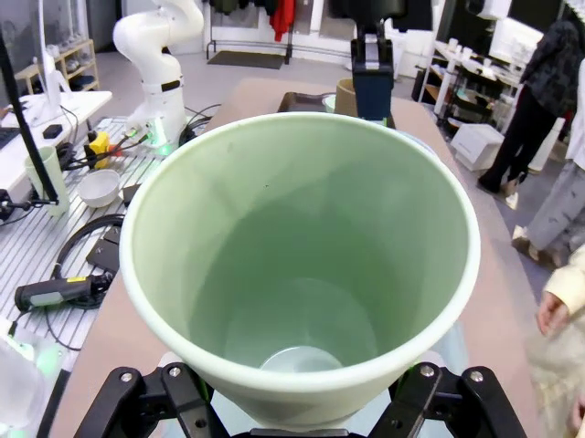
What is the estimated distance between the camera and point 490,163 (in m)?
2.37

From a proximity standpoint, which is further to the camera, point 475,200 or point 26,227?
point 475,200

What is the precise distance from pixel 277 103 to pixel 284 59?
3453 mm

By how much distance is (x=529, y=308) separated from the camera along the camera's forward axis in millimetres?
1444

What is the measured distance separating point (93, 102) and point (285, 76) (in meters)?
2.74

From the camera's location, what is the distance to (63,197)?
65.8cm

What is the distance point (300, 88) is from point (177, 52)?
151.04 inches

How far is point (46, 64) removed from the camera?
0.64m

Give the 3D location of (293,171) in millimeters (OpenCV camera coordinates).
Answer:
(-1, -24, 140)

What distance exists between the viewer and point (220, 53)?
3.87m

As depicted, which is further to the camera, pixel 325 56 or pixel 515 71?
pixel 325 56

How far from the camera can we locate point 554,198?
4.806 feet

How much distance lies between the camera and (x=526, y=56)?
7.139 ft

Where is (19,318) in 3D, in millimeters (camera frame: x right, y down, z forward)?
(-540, 178, 468)

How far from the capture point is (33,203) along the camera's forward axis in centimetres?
61.2

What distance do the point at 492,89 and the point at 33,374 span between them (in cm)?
341.4

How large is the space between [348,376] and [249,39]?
4460mm

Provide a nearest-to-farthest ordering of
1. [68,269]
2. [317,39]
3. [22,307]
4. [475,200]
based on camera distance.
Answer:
[22,307], [68,269], [475,200], [317,39]

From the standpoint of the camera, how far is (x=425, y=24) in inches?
8.27

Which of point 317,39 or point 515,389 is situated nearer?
point 515,389

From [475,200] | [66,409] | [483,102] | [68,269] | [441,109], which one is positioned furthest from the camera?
[441,109]

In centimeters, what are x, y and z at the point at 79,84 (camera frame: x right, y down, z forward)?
(-219.8, -145.2, 265.3)

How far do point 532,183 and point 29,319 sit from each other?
10.795 feet
